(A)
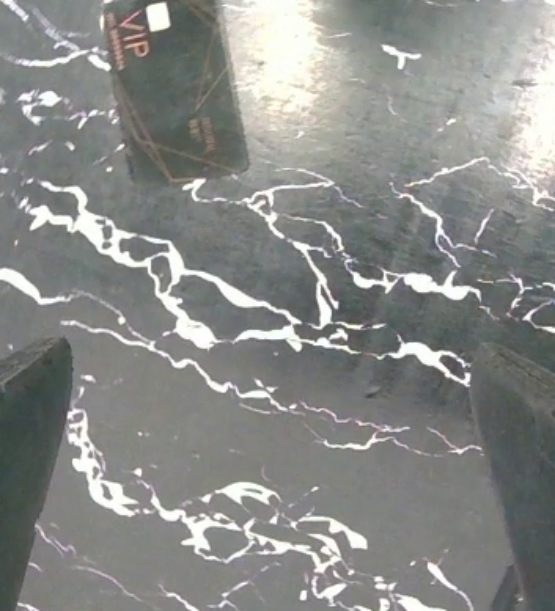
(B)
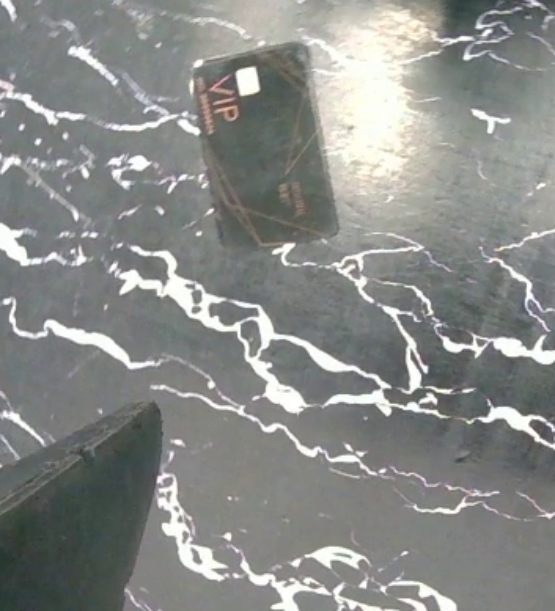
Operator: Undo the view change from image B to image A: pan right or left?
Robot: left
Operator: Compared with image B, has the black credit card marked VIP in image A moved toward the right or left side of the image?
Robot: left
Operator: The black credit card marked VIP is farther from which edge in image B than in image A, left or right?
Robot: left
